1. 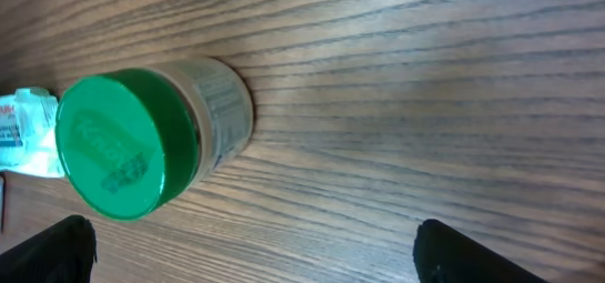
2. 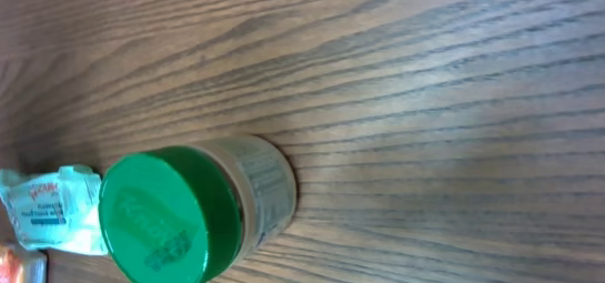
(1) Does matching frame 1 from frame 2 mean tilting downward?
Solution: yes
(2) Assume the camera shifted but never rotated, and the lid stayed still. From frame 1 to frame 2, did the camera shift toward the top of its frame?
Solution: yes
